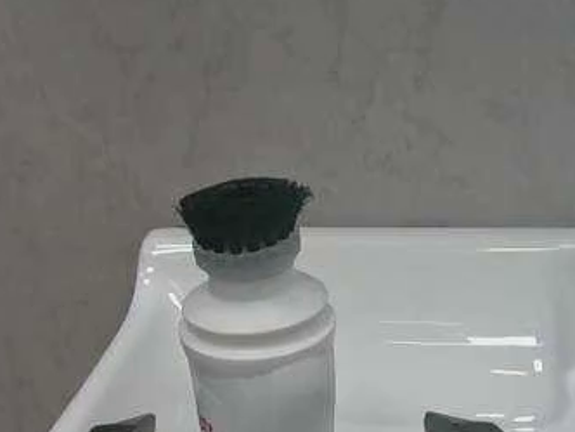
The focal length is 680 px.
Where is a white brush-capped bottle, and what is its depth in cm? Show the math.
Position in the image: (257, 330)
Endpoints: (180, 336), (333, 333)
Apparent size = sqrt((333 - 180)^2 + (336 - 333)^2) = 153 px
Real size ≈ 3.7 cm
Distance = focal length * real size / apparent size = 680 * 3.7 / 153 = 16.4 cm
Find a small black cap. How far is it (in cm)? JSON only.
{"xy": [241, 214], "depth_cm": 15.5}
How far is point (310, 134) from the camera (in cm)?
36.0
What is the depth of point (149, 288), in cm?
35.4
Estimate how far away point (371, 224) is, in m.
0.373
